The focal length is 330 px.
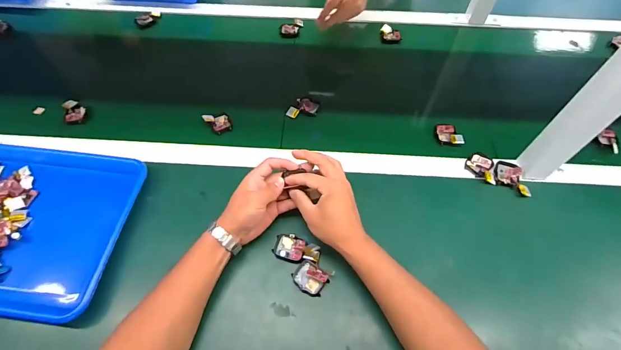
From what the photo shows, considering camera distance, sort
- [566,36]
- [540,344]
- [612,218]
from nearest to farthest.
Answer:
[540,344], [612,218], [566,36]

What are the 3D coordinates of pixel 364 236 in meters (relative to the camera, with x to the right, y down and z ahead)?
(0.068, 0.079, 0.421)

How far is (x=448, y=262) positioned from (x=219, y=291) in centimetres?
33.0

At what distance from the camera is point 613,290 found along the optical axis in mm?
452

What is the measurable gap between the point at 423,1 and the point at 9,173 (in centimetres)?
156.0

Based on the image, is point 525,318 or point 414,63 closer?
point 525,318

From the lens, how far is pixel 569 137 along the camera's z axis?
1.557 ft

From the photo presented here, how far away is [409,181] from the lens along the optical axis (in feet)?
1.74

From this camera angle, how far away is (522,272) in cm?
46.8

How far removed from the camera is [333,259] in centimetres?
47.8

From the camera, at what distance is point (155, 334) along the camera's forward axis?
37.5 cm

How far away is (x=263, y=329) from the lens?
43.0 centimetres

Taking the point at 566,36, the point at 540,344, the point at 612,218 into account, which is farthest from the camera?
the point at 566,36

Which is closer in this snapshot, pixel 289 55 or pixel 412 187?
pixel 412 187

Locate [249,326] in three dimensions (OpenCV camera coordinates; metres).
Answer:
(-0.079, 0.197, 0.431)

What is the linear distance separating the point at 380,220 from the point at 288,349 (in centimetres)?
22.6

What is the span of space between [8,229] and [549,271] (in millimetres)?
770

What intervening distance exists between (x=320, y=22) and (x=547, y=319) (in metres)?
0.65

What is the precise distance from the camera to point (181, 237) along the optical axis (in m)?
0.55

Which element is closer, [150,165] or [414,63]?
[150,165]

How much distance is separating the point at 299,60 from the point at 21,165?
60.3 centimetres

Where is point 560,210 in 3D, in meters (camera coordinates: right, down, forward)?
(0.385, 0.055, 0.511)

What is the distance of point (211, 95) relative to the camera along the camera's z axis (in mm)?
789
